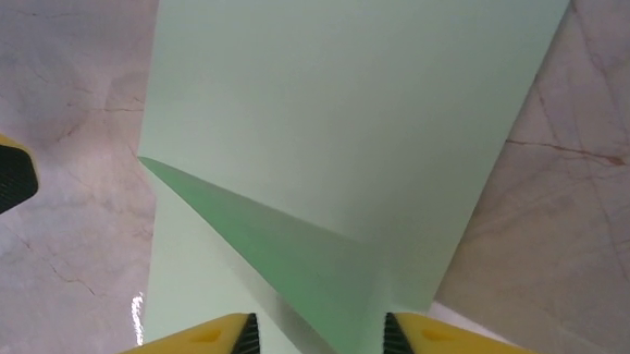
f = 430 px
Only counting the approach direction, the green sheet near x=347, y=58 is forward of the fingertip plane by 1.3 inches.
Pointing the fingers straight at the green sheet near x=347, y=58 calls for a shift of 0.2 inches to the right and 2.1 inches up.
